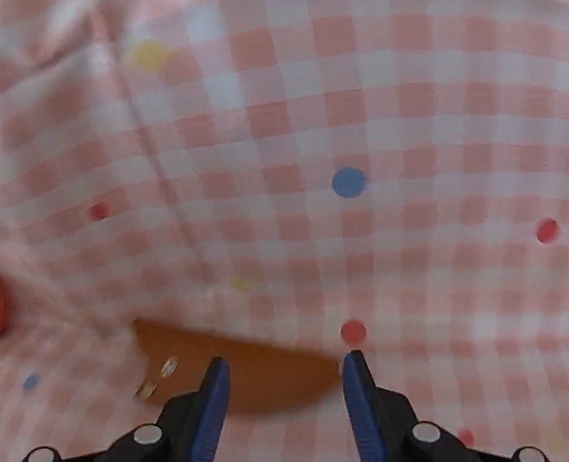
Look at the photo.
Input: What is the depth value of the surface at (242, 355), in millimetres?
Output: 181 millimetres
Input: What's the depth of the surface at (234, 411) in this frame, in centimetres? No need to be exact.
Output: 16 centimetres
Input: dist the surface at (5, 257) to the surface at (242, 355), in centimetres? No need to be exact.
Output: 19 centimetres
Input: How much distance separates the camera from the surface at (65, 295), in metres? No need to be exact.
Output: 0.21 metres
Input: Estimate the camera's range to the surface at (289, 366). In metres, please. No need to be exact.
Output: 0.17 metres
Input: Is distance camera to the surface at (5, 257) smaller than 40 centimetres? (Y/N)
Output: Y
